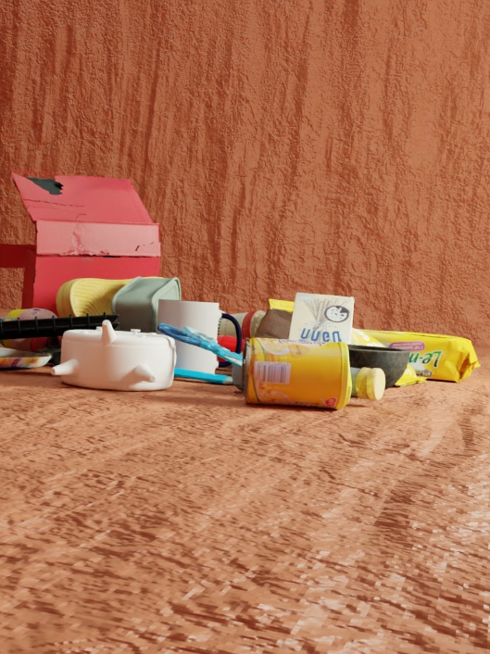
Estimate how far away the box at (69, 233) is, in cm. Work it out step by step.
Edges: (0, 246), (160, 245)
Real size ≈ 25.3 cm
Apparent size = √((160 − 0)² + (246 − 245)²) = 160 px
Focal length ≈ 850 px
Distance = focal length × real size / apparent size = 850 × 25.3 / 160 = 134.4 cm
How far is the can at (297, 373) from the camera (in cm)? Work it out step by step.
Edges: (244, 370), (350, 376)
Real size ≈ 10.6 cm
Apparent size = √((350 − 244)² + (376 − 370)²) = 106 px
Distance = focal length × real size / apparent size = 850 × 10.6 / 106 = 85.0 cm
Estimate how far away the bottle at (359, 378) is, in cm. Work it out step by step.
Edges: (232, 373), (385, 385)
Real size ≈ 16.8 cm
Apparent size = √((385 − 232)² + (385 − 373)²) = 153 px
Distance = focal length × real size / apparent size = 850 × 16.8 / 153 = 93.3 cm
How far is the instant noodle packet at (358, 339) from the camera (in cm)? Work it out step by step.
Edges: (283, 300), (421, 382)
Real size ≈ 23.3 cm
Apparent size = √((421 − 283)² + (382 − 300)²) = 161 px
Distance = focal length × real size / apparent size = 850 × 23.3 / 161 = 123.0 cm
